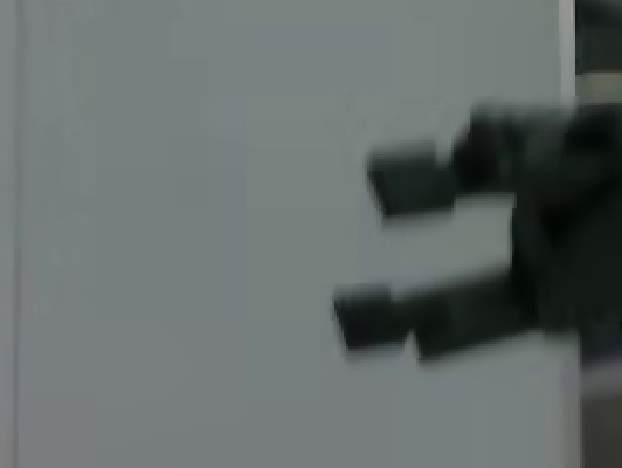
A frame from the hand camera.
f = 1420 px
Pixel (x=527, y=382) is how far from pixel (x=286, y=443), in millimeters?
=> 159mm.
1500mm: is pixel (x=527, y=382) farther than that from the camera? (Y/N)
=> N.
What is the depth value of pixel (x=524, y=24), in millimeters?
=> 834mm.
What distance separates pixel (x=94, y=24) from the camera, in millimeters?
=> 962mm.
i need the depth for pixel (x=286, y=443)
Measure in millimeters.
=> 896mm.
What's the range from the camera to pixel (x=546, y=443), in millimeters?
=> 826mm.
